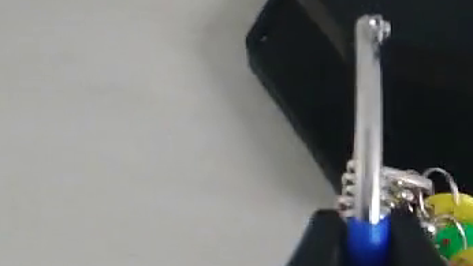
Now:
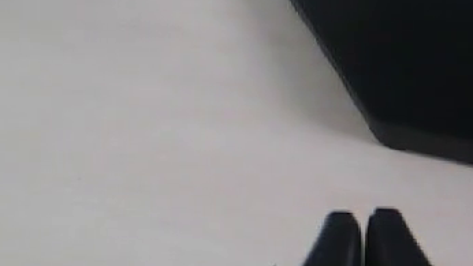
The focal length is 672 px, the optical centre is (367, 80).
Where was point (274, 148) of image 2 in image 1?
[254, 216]
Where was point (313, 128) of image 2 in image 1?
[289, 200]
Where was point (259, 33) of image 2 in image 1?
[227, 104]
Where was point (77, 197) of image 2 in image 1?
[63, 260]
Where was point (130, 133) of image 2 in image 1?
[110, 197]
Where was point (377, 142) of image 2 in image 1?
hidden
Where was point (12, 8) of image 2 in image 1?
out of view
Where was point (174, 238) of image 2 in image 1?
out of view
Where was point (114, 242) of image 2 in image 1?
out of view
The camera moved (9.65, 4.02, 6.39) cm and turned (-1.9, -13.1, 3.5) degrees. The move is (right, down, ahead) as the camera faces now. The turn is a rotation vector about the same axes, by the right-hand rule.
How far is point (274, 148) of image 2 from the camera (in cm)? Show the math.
Match in image 1: (254, 216)
Lens distortion: small
Corrected for the turn = (254, 216) rotated by (1.9, 13.1, -3.5) degrees = (417, 193)
Parallax in x = 417 - 274 = 143 px
Pixels from centre = 417 - 367 = 50 px
Depth = (focal length * move right - pixels from centre * move ahead) / parallax = (672 * 9.65 - 50 * 6.39) / 143 = (6484.8 - 319.5) / 143 = 6165.3 / 143 = 43.1 cm
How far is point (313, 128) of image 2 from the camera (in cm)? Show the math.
Match in image 1: (289, 200)
Lens distortion: small
Corrected for the turn = (289, 200) rotated by (1.9, 13.1, -3.5) degrees = (450, 177)
Parallax in x = 450 - 313 = 137 px
Pixels from centre = 450 - 367 = 83 px
Depth = (focal length * move right - pixels from centre * move ahead) / parallax = (672 * 9.65 - 83 * 6.39) / 137 = (6484.8 - 530.37) / 137 = 5954.43 / 137 = 43.5 cm
